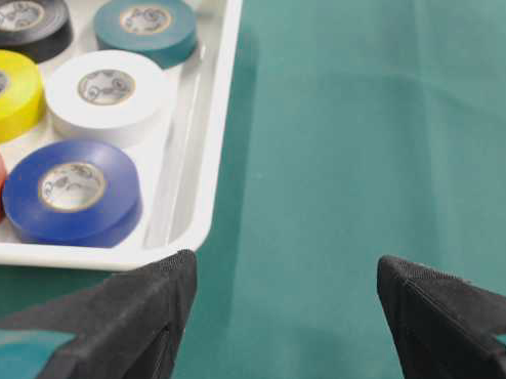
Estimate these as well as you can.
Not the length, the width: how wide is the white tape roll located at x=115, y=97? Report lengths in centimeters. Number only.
7.7
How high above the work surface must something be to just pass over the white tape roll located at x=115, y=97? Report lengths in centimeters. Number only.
2.2
